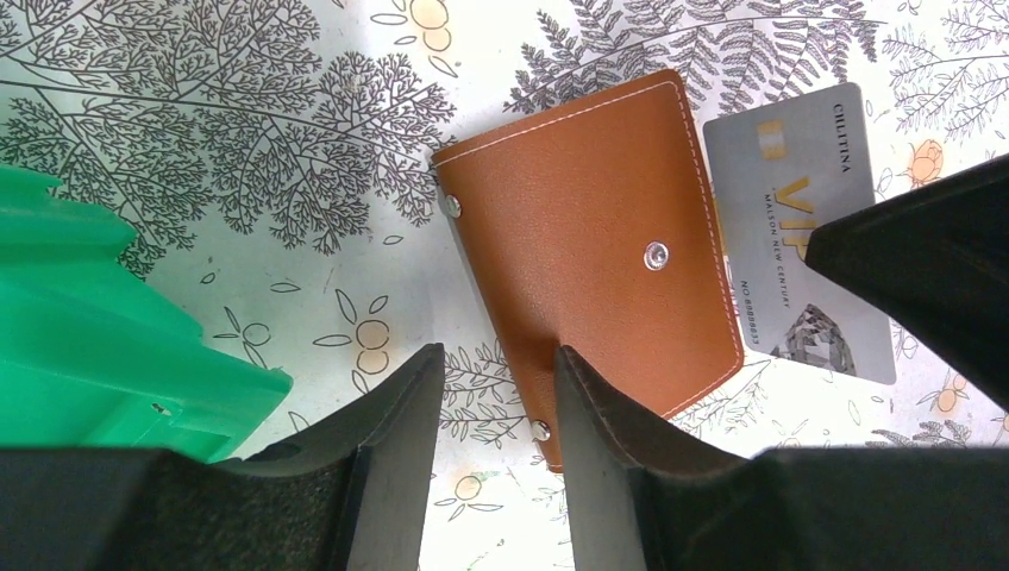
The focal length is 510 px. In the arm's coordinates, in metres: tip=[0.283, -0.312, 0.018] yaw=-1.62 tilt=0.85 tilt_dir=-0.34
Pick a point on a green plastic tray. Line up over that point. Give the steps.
Green plastic tray: at (180, 399)
Going straight down, the gripper lands at: (487, 347)
Gap right in the picture ≈ -0.072 m
Gap up in the picture ≈ 0.003 m
Picture right, in the arm's axes = (cos(yaw), sin(yaw)) = (cos(-1.62), sin(-1.62)) = (-0.049, -0.999)
Picture up, in the arm's axes = (-sin(yaw), cos(yaw)) = (0.999, -0.049)
Move = gap right * picture right + gap up * picture up = -0.072 * (-0.049, -0.999) + 0.003 * (0.999, -0.049) = (0.007, 0.072) m
Goal = tip + move = (0.283, -0.312) + (0.007, 0.072) = (0.290, -0.240) m
Length of the move = sqrt(0.007^2 + 0.072^2) = 0.072 m
Lined up already (within 0.02 m)? 0.072 >= 0.02, so no
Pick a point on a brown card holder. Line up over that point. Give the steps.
Brown card holder: at (580, 189)
Going straight down, the gripper lands at: (487, 347)
Gap right in the picture ≈ 0.023 m
Gap up in the picture ≈ 0.048 m
Picture right, in the arm's axes = (cos(yaw), sin(yaw)) = (cos(-1.62), sin(-1.62)) = (-0.049, -0.999)
Picture up, in the arm's axes = (-sin(yaw), cos(yaw)) = (0.999, -0.049)
Move = gap right * picture right + gap up * picture up = 0.023 * (-0.049, -0.999) + 0.048 * (0.999, -0.049) = (0.047, -0.025) m
Goal = tip + move = (0.283, -0.312) + (0.047, -0.025) = (0.330, -0.337) m
Length of the move = sqrt(0.047^2 + (-0.025)^2) = 0.053 m
Lined up already (within 0.02 m)? 0.053 >= 0.02, so no
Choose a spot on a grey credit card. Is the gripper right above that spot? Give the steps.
Grey credit card: at (787, 148)
Going straight down, the gripper lands at: (487, 347)
Gap right in the picture ≈ 0.078 m
Gap up in the picture ≈ 0.060 m
Picture right, in the arm's axes = (cos(yaw), sin(yaw)) = (cos(-1.62), sin(-1.62)) = (-0.049, -0.999)
Picture up, in the arm's axes = (-sin(yaw), cos(yaw)) = (0.999, -0.049)
Move = gap right * picture right + gap up * picture up = 0.078 * (-0.049, -0.999) + 0.060 * (0.999, -0.049) = (0.056, -0.081) m
Goal = tip + move = (0.283, -0.312) + (0.056, -0.081) = (0.339, -0.393) m
Length of the move = sqrt(0.056^2 + (-0.081)^2) = 0.098 m
Lined up (within 0.02 m)? 0.098 >= 0.02, so no
